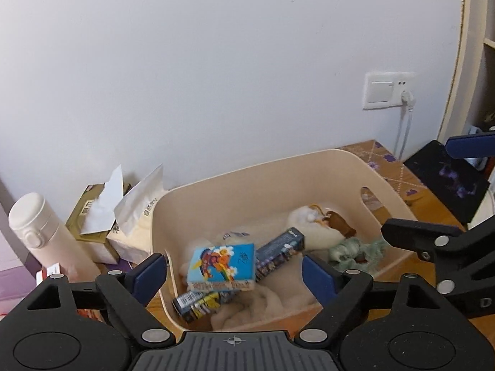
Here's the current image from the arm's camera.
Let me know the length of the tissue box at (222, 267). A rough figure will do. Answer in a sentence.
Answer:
The span of the tissue box at (222, 267) along its longest direction is 64 mm.
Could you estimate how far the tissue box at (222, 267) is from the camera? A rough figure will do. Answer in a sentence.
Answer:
The camera sees the tissue box at (222, 267) at a depth of 248 mm.
